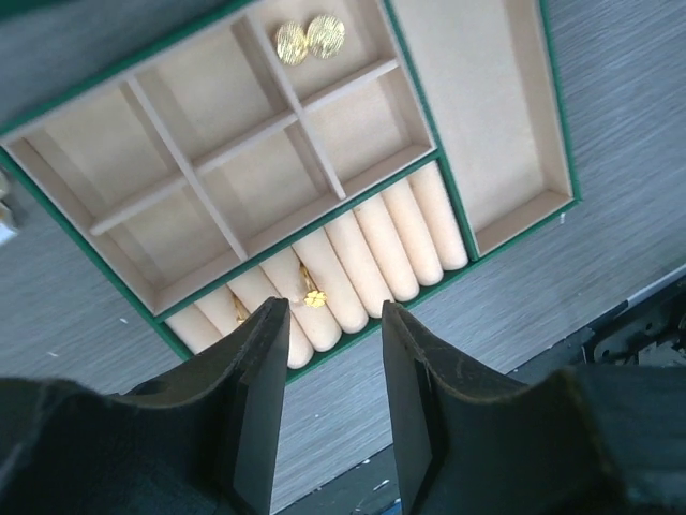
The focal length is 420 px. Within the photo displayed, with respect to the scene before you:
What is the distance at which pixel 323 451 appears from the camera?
269 mm

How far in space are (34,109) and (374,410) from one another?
0.232 metres

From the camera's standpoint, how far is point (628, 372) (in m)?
0.035

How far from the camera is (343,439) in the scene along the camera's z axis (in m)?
0.271

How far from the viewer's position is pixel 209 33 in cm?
14.9

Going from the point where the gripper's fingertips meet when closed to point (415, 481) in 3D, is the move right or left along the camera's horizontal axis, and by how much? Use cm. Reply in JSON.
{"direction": "right", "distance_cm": 1.9}

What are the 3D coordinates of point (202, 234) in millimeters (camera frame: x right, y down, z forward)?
(-64, -11, 189)

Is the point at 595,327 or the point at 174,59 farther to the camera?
the point at 595,327

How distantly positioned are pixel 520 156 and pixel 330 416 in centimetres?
18.7

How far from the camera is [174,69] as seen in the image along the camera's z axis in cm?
16.1

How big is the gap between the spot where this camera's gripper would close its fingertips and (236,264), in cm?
5.6

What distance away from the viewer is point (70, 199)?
0.534ft

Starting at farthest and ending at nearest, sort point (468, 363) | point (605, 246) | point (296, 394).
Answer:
1. point (605, 246)
2. point (296, 394)
3. point (468, 363)

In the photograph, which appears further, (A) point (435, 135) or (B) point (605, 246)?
(B) point (605, 246)

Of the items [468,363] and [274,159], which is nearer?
[468,363]

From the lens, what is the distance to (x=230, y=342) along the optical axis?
10.1 cm

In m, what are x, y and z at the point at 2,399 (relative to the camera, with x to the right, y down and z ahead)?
(-0.026, 0.011, 0.032)

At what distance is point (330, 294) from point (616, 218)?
0.201 m

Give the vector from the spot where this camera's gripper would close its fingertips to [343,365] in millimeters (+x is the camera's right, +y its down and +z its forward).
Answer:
(3, 44, 98)

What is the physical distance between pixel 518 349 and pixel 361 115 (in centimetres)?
19.7

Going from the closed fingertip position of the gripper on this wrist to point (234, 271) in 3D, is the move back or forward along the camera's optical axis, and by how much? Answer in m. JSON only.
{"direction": "forward", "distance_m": 0.032}

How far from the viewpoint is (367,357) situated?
25.1cm

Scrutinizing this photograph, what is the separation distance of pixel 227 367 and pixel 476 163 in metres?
0.177

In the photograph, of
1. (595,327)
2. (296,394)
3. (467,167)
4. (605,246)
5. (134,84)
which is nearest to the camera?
(134,84)

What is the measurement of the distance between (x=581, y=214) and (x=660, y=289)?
118 millimetres

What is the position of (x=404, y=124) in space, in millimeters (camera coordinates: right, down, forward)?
(28, -63, 197)

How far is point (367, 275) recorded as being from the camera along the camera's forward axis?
206 millimetres
